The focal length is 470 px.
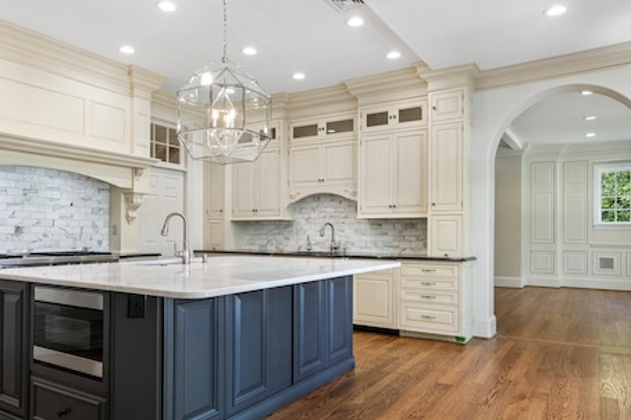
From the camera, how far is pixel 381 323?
5189 millimetres

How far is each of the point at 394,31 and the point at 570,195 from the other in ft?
23.4

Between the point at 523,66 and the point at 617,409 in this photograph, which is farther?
the point at 523,66

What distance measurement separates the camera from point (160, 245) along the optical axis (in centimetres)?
596

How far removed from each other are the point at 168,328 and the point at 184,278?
10.7 inches

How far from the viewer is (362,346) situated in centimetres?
458

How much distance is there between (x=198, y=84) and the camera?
308 centimetres

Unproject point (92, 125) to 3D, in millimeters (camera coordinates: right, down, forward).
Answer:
(-2256, -846, 4757)

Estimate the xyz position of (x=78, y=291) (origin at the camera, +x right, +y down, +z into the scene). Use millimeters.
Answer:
(-1137, 390, 2223)

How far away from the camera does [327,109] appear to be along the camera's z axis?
236 inches

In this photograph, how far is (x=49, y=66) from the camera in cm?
440

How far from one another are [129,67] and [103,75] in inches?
11.6

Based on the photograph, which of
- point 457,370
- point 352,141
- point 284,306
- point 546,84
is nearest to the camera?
point 284,306

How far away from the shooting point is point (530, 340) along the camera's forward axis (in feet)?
16.0

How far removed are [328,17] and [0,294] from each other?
308 cm

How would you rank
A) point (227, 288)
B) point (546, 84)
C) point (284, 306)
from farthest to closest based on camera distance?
1. point (546, 84)
2. point (284, 306)
3. point (227, 288)

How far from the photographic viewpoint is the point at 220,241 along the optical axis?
21.5ft

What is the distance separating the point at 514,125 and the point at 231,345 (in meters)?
6.78

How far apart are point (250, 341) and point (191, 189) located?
4.19 metres

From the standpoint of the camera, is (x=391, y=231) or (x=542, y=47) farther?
(x=391, y=231)

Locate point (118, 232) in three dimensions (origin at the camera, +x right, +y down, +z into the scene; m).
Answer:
(-2.20, 0.26, 5.22)

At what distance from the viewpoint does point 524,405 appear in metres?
3.03

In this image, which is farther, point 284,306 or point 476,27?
point 476,27
